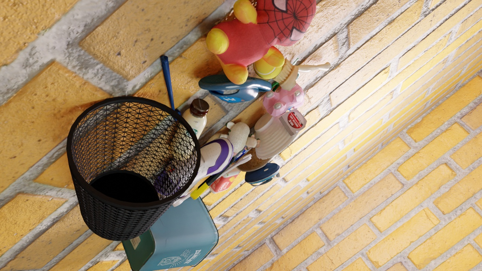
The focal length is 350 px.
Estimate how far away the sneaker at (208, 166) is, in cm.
90.5
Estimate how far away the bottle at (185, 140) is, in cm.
79.2
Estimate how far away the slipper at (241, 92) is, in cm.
74.5
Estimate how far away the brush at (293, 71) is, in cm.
88.2
